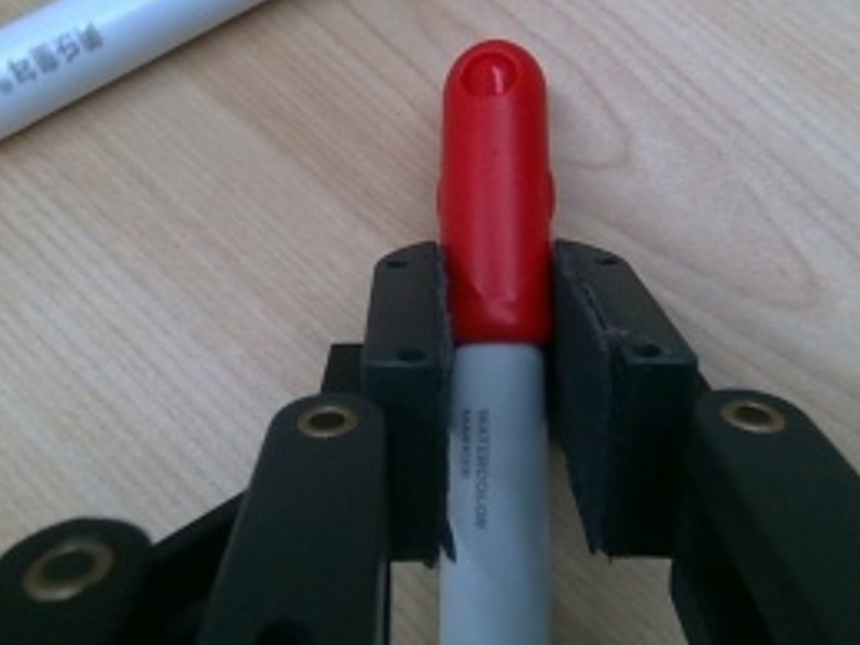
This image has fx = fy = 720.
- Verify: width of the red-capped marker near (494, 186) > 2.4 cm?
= No
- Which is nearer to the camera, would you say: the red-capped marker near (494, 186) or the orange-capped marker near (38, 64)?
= red-capped marker
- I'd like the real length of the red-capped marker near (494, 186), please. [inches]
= 1.5
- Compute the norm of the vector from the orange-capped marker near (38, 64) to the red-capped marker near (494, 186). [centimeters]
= 7.8
